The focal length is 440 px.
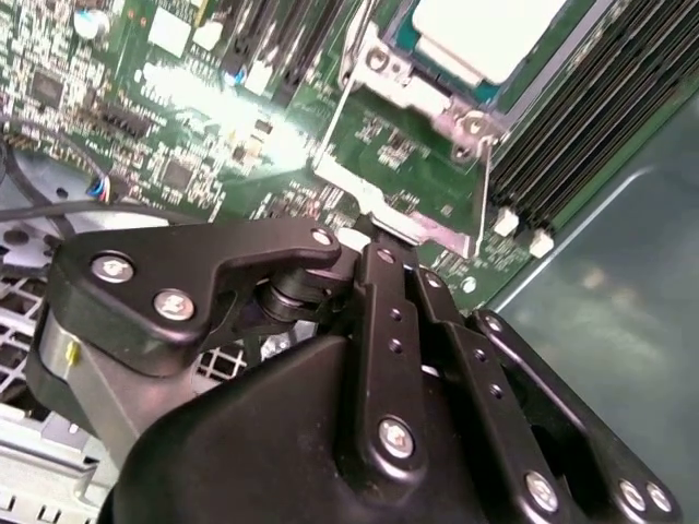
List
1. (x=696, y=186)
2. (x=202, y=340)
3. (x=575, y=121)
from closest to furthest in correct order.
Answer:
(x=202, y=340) < (x=696, y=186) < (x=575, y=121)

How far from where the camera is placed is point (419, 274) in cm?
12.6

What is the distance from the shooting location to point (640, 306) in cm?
15.1

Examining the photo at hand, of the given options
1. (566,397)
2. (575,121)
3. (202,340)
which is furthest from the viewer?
(575,121)

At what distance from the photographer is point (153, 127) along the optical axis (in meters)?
0.180

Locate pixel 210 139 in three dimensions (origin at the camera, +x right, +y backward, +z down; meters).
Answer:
(-0.058, -0.183, -0.051)

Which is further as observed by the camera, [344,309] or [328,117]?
[328,117]

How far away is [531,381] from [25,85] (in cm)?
21.1

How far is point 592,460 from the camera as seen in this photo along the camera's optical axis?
8.4cm

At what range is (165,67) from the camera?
6.60 inches

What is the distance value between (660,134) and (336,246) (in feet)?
0.501

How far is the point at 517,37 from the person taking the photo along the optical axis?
0.153 m

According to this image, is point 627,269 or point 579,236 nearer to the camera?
point 627,269

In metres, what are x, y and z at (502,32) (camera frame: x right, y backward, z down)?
(0.055, -0.152, -0.081)

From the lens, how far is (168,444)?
0.055m

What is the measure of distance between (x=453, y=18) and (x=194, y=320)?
0.453ft

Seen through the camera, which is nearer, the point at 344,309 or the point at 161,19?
the point at 344,309

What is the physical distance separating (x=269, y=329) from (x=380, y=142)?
106 millimetres

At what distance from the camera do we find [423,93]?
16.7 cm

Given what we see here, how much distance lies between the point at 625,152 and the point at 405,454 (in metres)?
0.178

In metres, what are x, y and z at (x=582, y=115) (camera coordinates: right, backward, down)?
(0.094, -0.172, -0.058)

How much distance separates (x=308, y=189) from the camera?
194 millimetres

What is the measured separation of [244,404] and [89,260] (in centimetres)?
3.5
